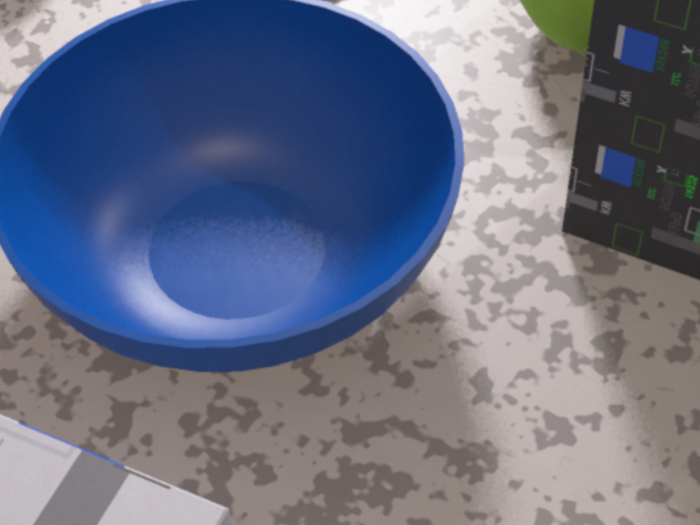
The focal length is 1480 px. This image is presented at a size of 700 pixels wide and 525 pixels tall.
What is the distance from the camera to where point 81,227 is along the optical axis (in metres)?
0.539

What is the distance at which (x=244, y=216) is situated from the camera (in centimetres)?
55.4

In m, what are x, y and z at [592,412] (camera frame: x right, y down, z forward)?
(0.082, 0.051, 0.501)

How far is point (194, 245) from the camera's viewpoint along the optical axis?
0.545 metres

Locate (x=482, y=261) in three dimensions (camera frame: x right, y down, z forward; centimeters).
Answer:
(4.9, 0.0, 54.3)

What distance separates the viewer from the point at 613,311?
52.8 cm

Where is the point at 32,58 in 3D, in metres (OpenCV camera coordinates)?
(-0.133, -0.085, 0.615)

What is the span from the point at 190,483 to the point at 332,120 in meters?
0.155

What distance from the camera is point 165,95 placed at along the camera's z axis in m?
0.566

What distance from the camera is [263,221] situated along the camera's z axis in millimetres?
552

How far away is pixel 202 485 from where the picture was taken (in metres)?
0.487

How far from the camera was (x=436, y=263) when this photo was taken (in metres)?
0.543

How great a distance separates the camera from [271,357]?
0.464 meters

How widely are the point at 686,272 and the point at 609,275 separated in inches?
1.08
